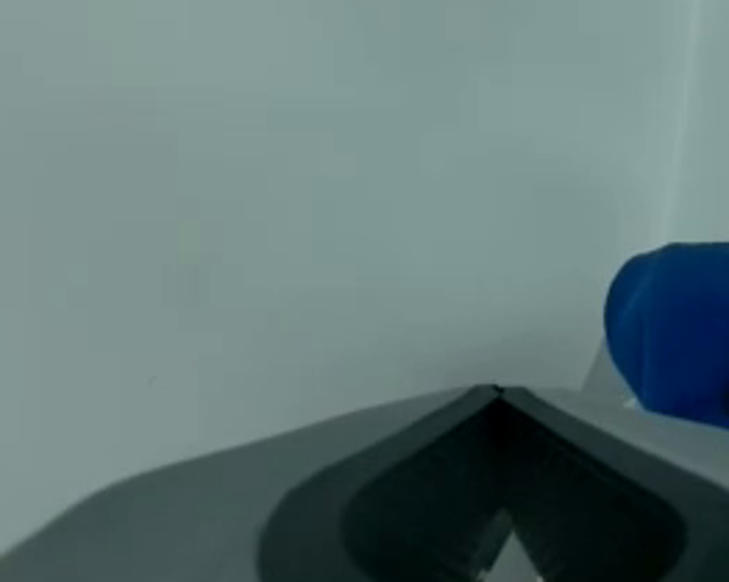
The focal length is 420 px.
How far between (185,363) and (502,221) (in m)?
0.27

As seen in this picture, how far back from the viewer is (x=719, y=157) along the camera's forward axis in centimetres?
36.8

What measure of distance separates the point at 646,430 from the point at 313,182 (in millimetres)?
256

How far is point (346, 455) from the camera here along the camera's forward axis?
0.09 m

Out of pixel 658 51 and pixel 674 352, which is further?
pixel 658 51

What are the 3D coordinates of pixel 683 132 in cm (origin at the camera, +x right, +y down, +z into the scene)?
(36.9, -17.3, 37.1)

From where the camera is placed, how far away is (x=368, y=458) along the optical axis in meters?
0.08

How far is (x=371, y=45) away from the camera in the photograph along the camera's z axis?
0.866 ft

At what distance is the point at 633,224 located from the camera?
15.59 inches

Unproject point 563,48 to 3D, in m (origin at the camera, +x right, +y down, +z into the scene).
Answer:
(0.170, -0.213, 0.299)

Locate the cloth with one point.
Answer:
[727,327]

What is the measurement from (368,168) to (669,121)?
359mm

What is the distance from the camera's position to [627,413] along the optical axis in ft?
0.30

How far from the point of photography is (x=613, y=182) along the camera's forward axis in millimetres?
368

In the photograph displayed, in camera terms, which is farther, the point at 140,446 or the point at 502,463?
the point at 140,446

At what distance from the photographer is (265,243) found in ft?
0.97

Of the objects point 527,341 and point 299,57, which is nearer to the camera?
point 299,57
